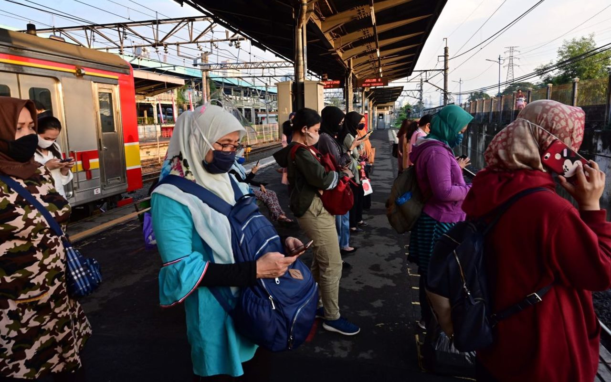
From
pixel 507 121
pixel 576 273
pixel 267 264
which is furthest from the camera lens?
pixel 507 121

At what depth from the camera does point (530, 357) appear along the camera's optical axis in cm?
142

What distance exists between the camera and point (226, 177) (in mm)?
1846

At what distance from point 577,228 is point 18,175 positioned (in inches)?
90.8

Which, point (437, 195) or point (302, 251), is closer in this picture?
point (302, 251)

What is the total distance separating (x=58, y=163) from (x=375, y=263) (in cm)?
371

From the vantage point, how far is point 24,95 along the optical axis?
5859 mm

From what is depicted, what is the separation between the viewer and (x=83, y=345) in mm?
2225

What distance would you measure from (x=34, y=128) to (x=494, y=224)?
7.37 feet

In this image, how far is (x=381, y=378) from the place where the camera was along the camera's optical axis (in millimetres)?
2689

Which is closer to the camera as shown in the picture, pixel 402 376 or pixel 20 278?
pixel 20 278

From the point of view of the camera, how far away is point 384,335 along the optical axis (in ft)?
10.6

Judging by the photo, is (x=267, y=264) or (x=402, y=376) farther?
(x=402, y=376)

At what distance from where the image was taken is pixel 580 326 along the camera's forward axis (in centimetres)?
139

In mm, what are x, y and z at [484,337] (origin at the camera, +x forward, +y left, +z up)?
(1484, -681, -559)

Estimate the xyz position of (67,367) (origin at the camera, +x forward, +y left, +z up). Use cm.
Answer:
(204, 125, -93)

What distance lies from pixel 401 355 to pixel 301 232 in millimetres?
3446

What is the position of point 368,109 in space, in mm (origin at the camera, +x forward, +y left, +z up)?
(32969, -5313, 6929)

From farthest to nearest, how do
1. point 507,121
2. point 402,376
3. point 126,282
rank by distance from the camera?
point 507,121 → point 126,282 → point 402,376

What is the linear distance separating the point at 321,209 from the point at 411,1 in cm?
905

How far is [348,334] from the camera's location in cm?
323

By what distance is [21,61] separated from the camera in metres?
5.74

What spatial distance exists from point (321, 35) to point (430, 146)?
26.6ft
